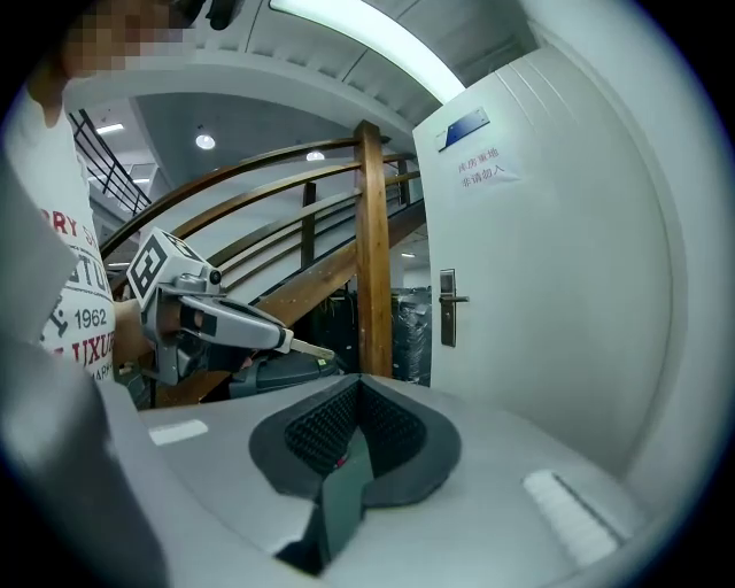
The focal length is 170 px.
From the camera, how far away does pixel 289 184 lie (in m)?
0.781

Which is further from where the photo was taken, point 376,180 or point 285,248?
point 285,248

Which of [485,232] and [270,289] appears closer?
[485,232]

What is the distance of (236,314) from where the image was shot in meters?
0.139

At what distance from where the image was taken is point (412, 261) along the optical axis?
391.9cm

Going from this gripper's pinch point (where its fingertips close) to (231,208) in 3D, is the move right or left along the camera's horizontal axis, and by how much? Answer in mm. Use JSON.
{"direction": "left", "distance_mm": 601}

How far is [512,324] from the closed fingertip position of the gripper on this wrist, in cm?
64.8

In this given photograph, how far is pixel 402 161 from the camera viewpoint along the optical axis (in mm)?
1449

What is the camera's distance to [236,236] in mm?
1752

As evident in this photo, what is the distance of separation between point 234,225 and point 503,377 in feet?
8.774

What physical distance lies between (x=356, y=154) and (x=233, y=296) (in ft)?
6.421

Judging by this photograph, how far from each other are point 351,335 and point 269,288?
4.059 feet

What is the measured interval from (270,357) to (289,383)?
0.784 feet

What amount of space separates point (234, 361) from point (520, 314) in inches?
29.11

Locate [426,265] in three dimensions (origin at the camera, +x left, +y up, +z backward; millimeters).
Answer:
(-1482, 634, -4101)

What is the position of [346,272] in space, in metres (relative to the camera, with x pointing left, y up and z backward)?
(0.125, 0.120, -1.086)

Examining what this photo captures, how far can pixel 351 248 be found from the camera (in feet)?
3.657

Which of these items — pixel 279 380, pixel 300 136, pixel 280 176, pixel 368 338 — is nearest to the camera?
pixel 279 380

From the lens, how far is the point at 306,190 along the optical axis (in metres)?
2.198

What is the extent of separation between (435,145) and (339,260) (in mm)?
848

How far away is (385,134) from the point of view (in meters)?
1.176

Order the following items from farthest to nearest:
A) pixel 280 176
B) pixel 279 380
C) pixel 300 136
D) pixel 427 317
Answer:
pixel 280 176 > pixel 300 136 > pixel 427 317 > pixel 279 380

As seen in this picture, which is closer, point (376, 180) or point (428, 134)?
point (428, 134)

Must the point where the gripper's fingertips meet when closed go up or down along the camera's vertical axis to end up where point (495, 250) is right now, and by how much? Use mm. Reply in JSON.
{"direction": "up", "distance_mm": 203}

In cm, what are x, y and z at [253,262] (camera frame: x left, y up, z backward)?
(137.7, 35.8, -189.5)

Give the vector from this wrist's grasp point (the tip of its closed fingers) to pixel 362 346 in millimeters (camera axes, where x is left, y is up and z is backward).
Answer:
(17, -299, -987)

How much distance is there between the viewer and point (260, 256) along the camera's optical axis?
194.1 cm
